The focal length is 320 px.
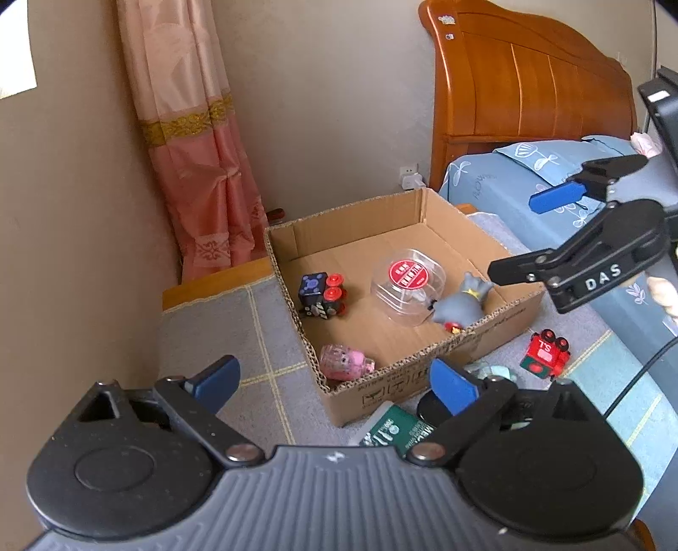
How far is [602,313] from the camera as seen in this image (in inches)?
21.03

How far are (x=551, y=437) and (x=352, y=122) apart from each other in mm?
1133

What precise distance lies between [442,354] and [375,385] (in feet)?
0.22

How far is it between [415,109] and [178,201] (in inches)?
35.16

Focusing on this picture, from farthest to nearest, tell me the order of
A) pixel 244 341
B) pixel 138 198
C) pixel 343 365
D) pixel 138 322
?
pixel 138 198 → pixel 138 322 → pixel 244 341 → pixel 343 365

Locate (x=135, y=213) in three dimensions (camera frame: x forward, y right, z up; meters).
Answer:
(0.511, -0.387, 0.138)

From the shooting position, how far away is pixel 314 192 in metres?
1.14

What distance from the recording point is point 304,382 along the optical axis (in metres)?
0.32

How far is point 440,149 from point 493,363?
93.0cm

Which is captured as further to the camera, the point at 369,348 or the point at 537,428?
the point at 369,348

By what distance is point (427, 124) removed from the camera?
1087 millimetres

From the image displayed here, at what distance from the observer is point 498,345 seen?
312mm

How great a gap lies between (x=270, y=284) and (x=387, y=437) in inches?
10.45

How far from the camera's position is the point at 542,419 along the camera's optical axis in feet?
0.20

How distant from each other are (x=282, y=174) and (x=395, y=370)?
3.156 feet

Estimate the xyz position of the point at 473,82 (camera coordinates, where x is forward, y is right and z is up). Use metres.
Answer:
(0.843, 0.470, 0.694)

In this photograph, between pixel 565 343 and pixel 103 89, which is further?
pixel 103 89

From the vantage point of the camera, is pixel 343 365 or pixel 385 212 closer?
pixel 343 365

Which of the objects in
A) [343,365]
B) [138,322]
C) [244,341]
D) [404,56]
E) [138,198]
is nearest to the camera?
[343,365]

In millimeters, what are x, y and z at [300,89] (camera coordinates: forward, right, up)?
(880, -115, 632)

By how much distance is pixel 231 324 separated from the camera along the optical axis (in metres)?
0.38

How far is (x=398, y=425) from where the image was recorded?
235mm

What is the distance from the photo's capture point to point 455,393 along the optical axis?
0.364ft
